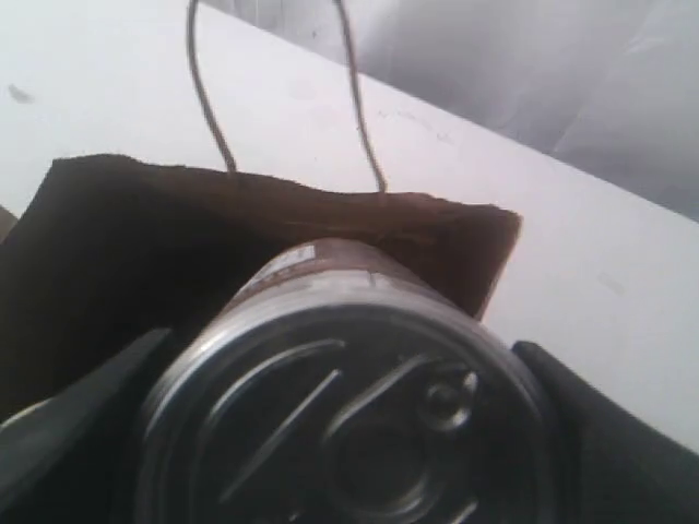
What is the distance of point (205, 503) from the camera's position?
0.084m

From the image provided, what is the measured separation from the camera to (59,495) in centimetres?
6.5

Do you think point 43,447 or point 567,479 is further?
point 567,479

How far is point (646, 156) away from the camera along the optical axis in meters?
0.626

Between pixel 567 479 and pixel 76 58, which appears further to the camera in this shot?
pixel 76 58

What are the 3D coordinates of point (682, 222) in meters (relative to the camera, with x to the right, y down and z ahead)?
(0.340, -0.016, 0.553)

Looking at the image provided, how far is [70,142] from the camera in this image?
55.6 cm

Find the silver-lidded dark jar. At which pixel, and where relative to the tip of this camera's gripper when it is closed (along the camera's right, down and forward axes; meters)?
[350, 426], offset (0.001, -0.001, -0.033)

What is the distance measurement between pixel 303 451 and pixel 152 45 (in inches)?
24.69

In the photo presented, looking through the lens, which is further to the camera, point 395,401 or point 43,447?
point 395,401

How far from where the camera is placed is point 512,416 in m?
0.090

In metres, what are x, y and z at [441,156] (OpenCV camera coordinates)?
(0.100, -0.087, 0.576)

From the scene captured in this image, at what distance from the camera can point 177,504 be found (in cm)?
8.4

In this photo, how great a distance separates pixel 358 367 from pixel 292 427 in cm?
1.4

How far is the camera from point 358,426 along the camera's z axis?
0.087m

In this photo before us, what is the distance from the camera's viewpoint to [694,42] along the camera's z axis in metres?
0.492

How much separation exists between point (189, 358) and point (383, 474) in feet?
0.121

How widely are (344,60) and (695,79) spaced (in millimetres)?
380
